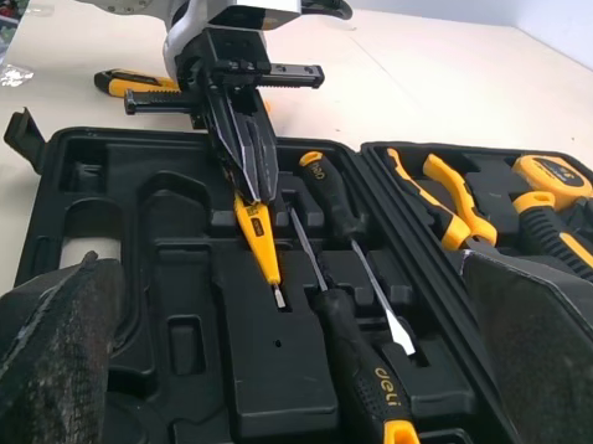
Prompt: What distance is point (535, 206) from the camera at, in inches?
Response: 12.5 inches

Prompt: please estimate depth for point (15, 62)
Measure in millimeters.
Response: 401 millimeters

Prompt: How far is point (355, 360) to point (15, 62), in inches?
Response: 15.2 inches

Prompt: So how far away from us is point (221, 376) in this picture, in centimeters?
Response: 19.3 centimeters

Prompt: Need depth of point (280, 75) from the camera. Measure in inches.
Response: 11.5 inches

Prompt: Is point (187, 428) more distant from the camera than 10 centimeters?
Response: yes

